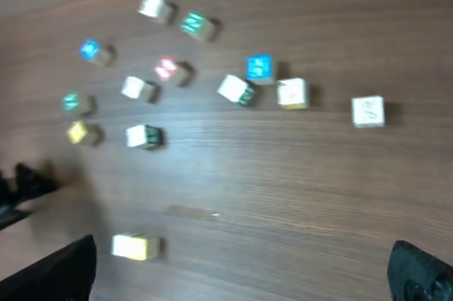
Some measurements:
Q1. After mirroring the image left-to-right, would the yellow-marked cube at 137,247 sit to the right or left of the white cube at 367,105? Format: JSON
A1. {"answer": "right"}

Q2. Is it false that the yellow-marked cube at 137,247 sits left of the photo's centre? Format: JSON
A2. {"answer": "no"}

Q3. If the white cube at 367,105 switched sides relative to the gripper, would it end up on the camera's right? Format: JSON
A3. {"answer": "no"}

